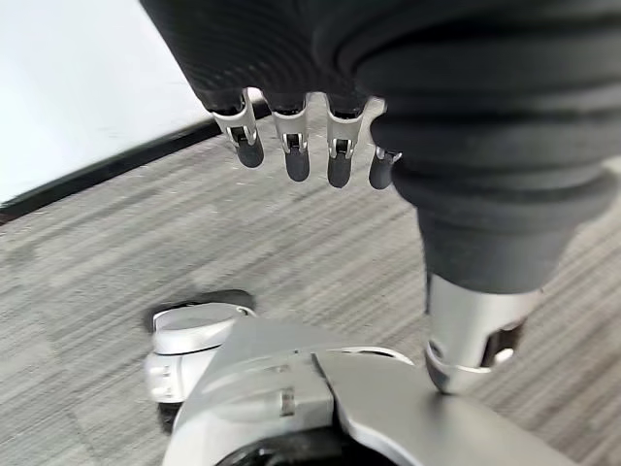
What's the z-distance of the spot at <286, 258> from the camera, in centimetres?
61.0 cm.
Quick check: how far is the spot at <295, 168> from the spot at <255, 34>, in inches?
4.8 in.
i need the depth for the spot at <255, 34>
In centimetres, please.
6.1 cm.
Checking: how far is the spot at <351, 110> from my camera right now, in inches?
5.0 in.
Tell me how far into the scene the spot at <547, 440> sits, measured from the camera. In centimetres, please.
68.3 cm.
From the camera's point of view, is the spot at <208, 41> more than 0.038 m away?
Yes.
